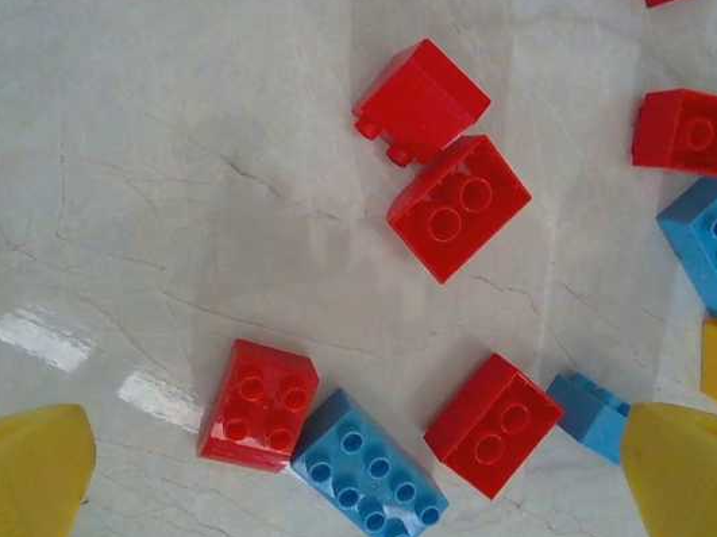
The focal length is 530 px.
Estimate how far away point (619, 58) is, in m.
0.22
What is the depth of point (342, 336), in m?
0.21
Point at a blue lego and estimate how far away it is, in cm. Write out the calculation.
Location: (347, 458)
Edge pixels: (335, 506), (396, 445)
Apparent span = sqrt((396 - 335)**2 + (506 - 445)**2) = 86 px
Real span ~ 3.2 cm
Distance = focal length * real span / apparent span = 530 * 3.2 / 86 = 19.7 cm
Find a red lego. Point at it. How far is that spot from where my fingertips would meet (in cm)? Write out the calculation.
Where the fingertips would meet: at (357, 431), depth ~ 9.3 cm
Red lego: at (497, 418), depth ~ 21.2 cm
Ahead = object depth - fingertip depth = 21.2 - 9.3 = 11.9 cm
Right of the fingertips ~ 5.7 cm
Down from the fingertips ~ 4.0 cm
Distance = sqrt(ahead**2 + right**2 + down**2) = sqrt(11.9**2 + 5.7**2 + 4.0**2) = 13.8 cm
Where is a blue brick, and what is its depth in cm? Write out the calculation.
Location: (596, 414)
Edge pixels: (575, 438), (606, 391)
Apparent span = sqrt((606 - 575)**2 + (438 - 391)**2) = 56 px
Real span ~ 2.4 cm
Distance = focal length * real span / apparent span = 530 * 2.4 / 56 = 22.7 cm
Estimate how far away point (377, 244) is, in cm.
21.1
